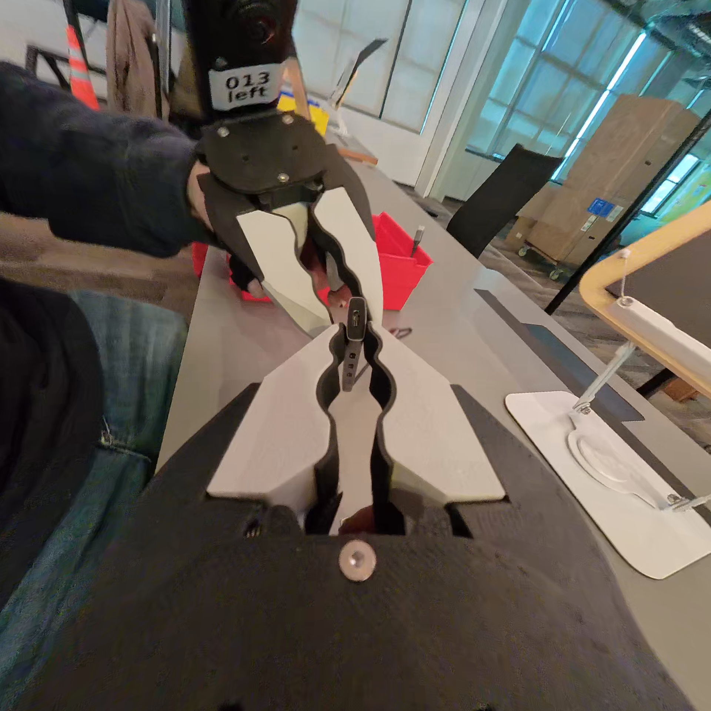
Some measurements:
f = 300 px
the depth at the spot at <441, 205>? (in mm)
4956 mm.
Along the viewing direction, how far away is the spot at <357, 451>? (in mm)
It's about 299 mm away.
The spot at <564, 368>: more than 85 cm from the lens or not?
No.
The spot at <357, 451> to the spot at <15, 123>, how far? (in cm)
Just about 38.9 cm.
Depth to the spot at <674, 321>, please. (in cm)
About 29.6 cm.
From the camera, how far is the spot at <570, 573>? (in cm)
It's roughly 5.2 cm from the lens.
